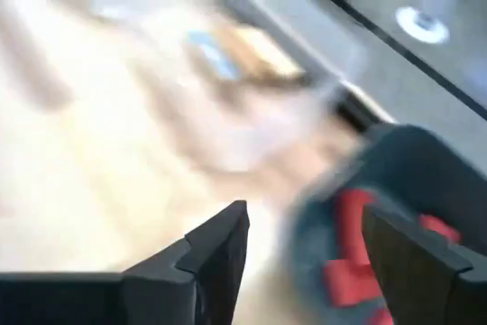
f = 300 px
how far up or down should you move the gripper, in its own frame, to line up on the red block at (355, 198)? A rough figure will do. Shift 5 centimeters down.
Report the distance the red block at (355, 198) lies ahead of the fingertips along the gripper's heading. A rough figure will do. Roughly 11 centimeters ahead of the tips.
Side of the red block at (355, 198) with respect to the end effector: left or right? Right, as far as I can tell.
